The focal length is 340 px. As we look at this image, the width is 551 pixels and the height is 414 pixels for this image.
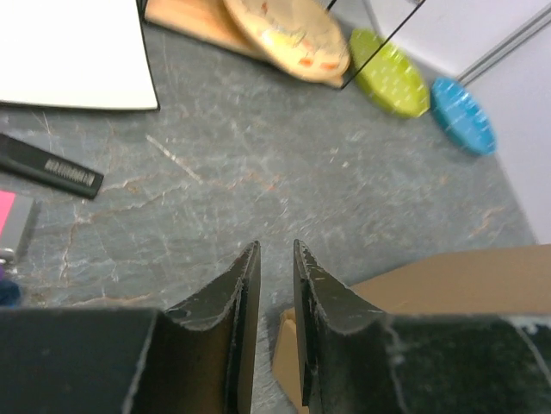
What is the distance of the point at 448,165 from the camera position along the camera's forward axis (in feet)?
2.003

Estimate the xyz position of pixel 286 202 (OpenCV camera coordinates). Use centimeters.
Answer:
(0.6, -0.6, 37.0)

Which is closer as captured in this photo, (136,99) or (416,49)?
(136,99)

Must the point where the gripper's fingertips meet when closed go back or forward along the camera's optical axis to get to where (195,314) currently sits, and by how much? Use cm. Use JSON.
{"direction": "back", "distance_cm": 7.5}

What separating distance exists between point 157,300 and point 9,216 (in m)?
0.112

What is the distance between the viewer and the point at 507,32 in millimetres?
775

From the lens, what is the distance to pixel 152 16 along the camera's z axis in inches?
14.44

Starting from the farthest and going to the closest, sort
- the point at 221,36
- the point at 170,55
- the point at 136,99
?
the point at 221,36 > the point at 170,55 > the point at 136,99

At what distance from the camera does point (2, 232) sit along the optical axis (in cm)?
20.8

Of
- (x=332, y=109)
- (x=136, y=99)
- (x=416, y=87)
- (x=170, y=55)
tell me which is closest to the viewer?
(x=136, y=99)

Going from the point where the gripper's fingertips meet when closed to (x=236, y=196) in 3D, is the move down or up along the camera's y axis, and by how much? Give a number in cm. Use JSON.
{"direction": "up", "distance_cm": 3.0}

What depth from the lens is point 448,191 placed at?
1.873ft

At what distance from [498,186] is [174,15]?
676mm

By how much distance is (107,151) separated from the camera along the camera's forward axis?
0.289 metres

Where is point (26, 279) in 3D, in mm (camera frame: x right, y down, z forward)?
(-169, 48, 222)

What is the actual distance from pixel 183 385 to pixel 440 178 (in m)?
0.607

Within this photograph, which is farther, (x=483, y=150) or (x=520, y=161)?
(x=520, y=161)

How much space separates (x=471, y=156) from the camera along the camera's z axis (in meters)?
0.683

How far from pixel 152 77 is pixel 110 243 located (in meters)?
0.186

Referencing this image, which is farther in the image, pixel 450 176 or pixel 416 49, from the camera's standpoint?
pixel 416 49

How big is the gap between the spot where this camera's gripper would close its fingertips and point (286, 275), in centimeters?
18.6

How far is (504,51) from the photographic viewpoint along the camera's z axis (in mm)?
795

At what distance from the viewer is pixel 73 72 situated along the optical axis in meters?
0.285

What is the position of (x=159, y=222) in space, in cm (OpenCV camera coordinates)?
(-10.2, 1.3, 28.6)

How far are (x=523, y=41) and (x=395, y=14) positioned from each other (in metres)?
0.335

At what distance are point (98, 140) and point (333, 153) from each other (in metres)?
0.280

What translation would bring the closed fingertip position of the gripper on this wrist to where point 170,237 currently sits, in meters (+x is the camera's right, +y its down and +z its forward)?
(-0.091, 0.006, 0.136)
